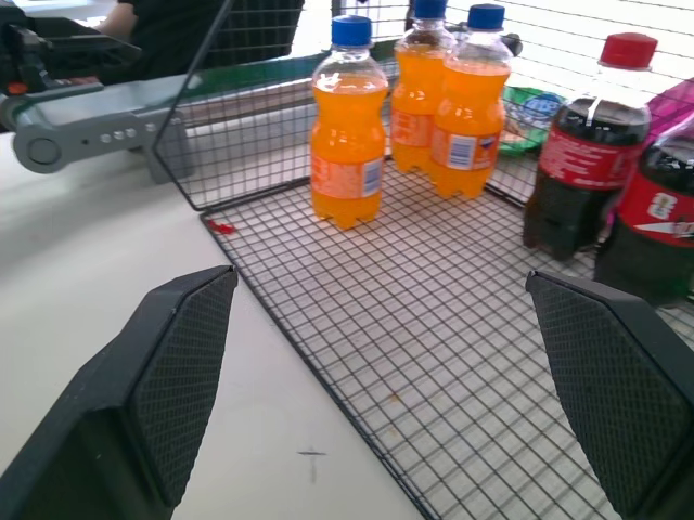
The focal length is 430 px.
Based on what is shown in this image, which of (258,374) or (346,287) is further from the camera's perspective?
(346,287)

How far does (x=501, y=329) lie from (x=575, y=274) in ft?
0.298

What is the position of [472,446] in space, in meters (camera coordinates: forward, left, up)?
(0.228, -0.069, -0.101)

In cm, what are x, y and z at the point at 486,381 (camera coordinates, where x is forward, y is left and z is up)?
(26.0, -8.7, -7.5)

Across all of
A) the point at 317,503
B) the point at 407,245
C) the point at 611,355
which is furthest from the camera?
the point at 407,245

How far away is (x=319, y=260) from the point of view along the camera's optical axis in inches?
13.77

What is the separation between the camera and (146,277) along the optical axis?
13.13 inches

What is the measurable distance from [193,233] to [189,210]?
40mm

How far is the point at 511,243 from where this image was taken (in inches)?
14.47

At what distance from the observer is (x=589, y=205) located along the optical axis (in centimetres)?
30.6

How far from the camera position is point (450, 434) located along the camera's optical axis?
0.765ft

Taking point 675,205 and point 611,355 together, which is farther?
point 675,205

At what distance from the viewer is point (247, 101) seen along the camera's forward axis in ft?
1.473

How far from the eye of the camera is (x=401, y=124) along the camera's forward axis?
16.40 inches

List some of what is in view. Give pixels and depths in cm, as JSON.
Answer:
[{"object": "rack stand orange-juice bottles", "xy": [347, 131], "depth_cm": 32.2}]

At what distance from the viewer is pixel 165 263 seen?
1.135 ft

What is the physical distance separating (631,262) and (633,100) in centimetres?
10.6

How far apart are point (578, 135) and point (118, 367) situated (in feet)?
1.021
